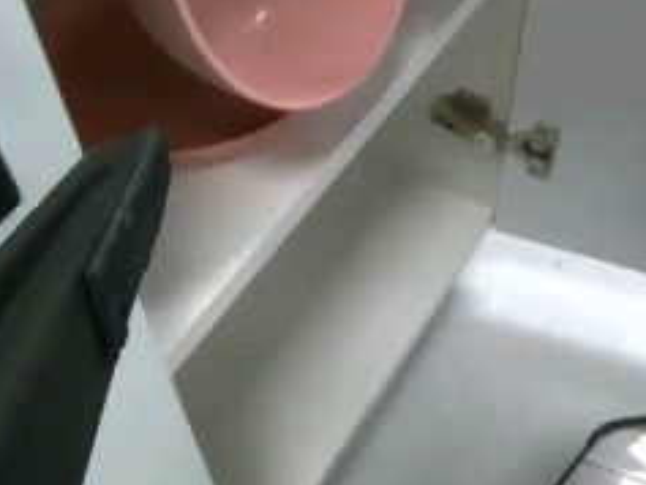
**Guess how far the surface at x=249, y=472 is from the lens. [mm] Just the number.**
657

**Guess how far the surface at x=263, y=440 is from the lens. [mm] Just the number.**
670

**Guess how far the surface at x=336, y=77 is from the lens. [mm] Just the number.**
414

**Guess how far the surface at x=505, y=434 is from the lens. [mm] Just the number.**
791

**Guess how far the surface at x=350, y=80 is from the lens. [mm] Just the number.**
412

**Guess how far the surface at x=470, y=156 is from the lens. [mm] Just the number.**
739

